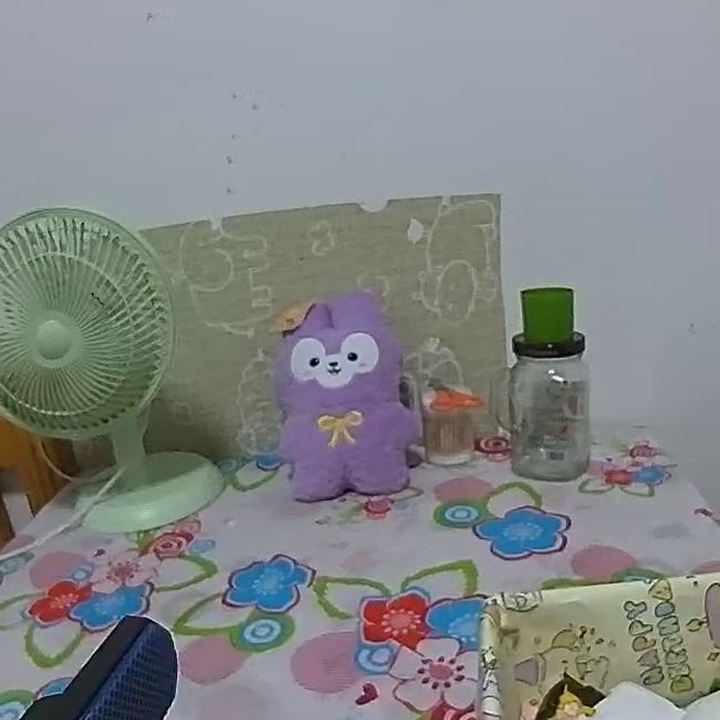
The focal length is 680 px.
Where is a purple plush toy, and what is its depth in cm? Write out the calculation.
Location: (347, 424)
Edges: (278, 401), (399, 389)
Span in the image = sqrt((399 - 278)**2 + (401 - 389)**2) = 122 px
Actual span ~ 12.5 cm
Distance from the camera = focal length * actual span / span in the image = 680 * 12.5 / 122 = 69.7 cm
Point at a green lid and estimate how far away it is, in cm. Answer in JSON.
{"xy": [548, 309], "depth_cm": 62.9}
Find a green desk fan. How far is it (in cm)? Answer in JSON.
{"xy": [65, 309], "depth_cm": 50.9}
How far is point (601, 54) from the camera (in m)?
0.67
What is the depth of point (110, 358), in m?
0.54
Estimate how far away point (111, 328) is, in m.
0.53
